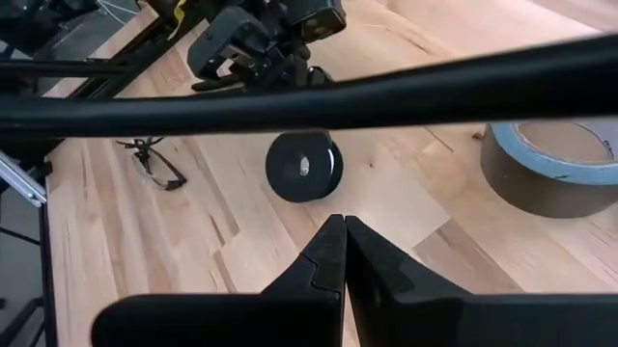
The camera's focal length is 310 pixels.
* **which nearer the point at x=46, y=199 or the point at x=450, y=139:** the point at x=450, y=139
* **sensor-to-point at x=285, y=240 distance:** 31.8 cm
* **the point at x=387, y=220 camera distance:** 28.8 cm
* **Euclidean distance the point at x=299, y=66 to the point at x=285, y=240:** 17.0 cm
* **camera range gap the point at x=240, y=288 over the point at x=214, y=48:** 11.1 cm
